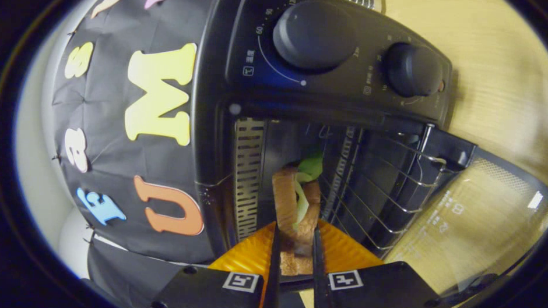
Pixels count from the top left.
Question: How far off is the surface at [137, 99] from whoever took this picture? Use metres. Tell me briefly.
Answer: The depth of the surface at [137, 99] is 0.529 m.

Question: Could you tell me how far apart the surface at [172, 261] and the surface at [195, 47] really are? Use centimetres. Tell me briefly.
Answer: Going straight from the surface at [172, 261] to the surface at [195, 47] covers 107.5 cm.

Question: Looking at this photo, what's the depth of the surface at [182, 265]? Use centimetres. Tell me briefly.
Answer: From the viewpoint of this photo, the surface at [182, 265] is 73.4 cm away.

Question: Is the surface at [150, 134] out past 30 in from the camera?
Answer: nope

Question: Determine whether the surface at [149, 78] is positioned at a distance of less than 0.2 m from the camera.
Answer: nope

